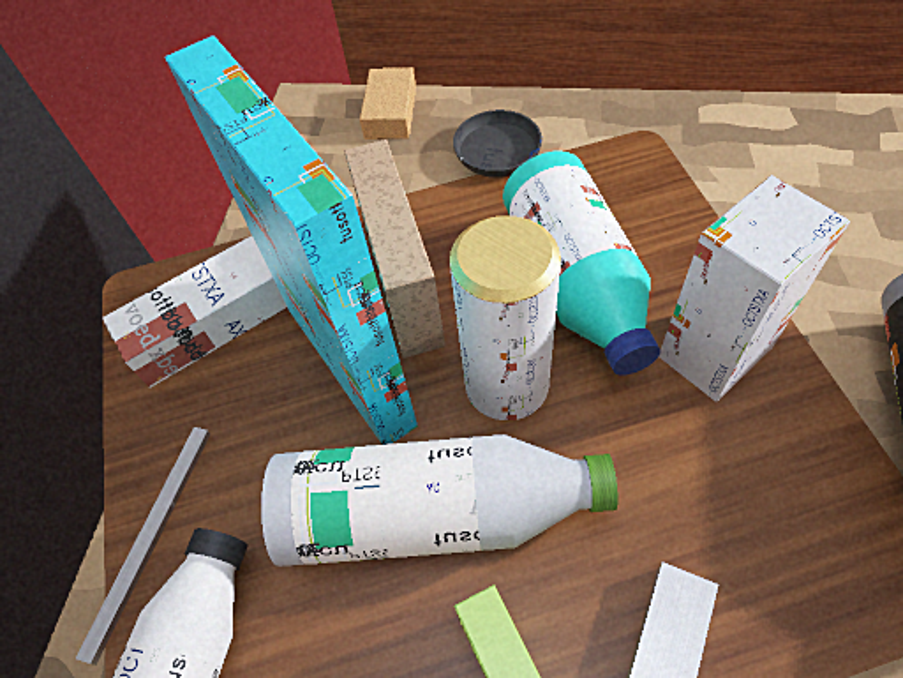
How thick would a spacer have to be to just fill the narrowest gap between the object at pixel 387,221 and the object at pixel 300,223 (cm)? 1.9 centimetres
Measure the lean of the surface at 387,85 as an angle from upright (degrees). 90°
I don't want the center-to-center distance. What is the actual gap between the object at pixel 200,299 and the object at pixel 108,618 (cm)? 4.9 centimetres
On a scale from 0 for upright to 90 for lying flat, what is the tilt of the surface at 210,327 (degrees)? 0°
